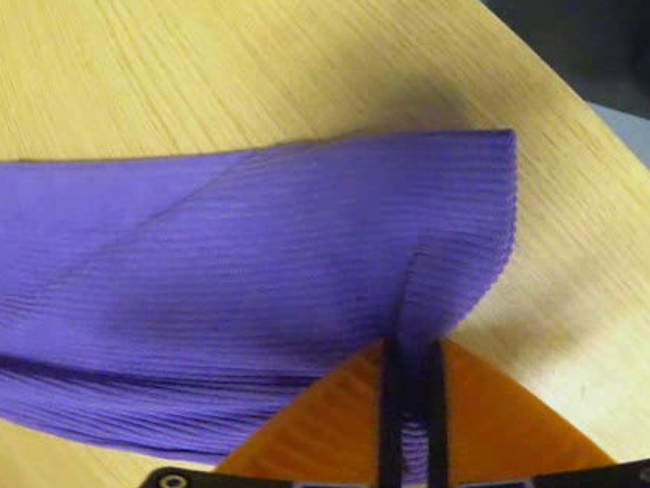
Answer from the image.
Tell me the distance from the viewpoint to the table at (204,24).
approximately 163 mm
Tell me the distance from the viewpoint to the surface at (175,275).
approximately 157 mm
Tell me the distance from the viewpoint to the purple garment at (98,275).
approximately 163 mm
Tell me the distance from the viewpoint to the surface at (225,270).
approximately 153 mm
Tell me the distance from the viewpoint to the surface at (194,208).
approximately 156 mm
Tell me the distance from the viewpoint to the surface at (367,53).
approximately 149 mm
